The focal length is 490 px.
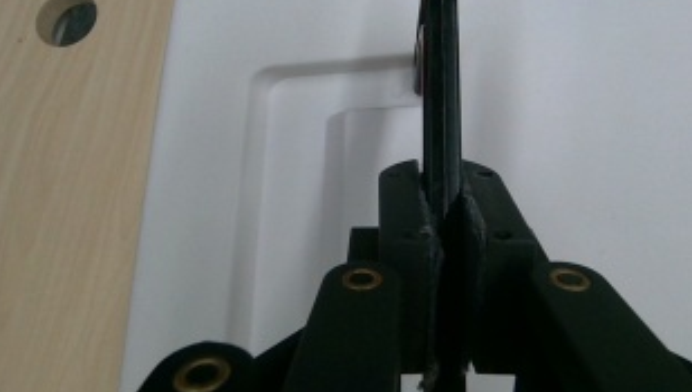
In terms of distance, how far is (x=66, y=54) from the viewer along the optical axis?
0.40 metres

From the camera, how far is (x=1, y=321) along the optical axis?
0.36 meters

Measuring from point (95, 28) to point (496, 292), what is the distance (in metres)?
0.42

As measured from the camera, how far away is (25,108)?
1.283 ft

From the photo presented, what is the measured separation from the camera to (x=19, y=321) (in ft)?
1.17

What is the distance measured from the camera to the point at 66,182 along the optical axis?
1.224ft

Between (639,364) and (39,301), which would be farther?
(39,301)

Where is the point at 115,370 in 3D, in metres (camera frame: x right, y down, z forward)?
(-0.150, 0.114, 0.340)

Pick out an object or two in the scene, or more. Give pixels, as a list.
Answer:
- black handle (440,68)

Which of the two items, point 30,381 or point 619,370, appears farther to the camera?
point 30,381

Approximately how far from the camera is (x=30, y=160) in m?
0.38

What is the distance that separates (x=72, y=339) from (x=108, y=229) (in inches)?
2.96

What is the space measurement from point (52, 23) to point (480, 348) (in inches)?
18.17

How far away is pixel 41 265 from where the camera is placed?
36.3 cm

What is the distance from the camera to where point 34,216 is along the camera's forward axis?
14.63 inches

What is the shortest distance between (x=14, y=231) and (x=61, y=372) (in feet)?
0.35

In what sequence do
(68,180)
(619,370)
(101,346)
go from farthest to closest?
(68,180), (101,346), (619,370)

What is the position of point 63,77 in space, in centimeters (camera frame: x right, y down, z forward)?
(-21.7, -9.3, 39.2)
